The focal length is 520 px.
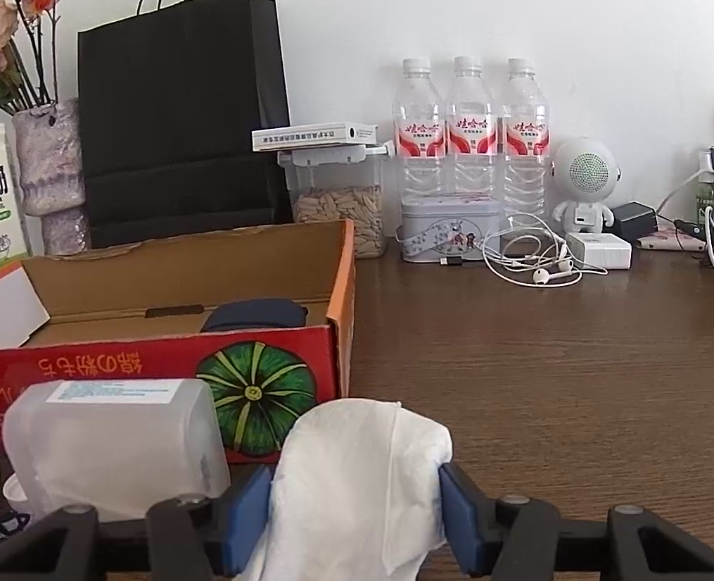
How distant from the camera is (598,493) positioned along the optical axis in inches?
7.95

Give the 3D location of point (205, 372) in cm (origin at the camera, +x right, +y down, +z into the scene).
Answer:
(-6.7, 3.5, 22.2)

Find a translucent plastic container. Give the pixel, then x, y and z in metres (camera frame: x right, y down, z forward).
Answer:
(114, 450), at (-0.092, 0.058, 0.175)

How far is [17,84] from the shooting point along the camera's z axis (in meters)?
0.554

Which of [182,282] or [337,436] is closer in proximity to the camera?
[337,436]

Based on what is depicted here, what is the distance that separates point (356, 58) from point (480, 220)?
10.65 inches

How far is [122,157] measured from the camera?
589 millimetres

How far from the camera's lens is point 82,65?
0.559m

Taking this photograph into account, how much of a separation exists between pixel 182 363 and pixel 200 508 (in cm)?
13.5

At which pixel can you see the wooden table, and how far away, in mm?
[599, 394], 280 mm

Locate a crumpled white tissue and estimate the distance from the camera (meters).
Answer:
[353,499], 0.121 meters

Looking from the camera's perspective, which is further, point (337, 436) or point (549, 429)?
point (549, 429)

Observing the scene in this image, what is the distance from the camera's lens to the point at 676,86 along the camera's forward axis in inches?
22.46

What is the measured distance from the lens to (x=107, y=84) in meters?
0.565

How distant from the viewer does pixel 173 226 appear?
0.604 meters

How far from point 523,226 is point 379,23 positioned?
311mm

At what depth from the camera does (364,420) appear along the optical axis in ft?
0.453

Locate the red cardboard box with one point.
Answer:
(107, 369)

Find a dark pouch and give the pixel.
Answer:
(255, 314)

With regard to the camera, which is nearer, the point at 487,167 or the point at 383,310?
the point at 383,310

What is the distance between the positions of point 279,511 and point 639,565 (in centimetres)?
8.3

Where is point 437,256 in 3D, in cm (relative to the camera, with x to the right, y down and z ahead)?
(8.5, -3.6, 55.1)
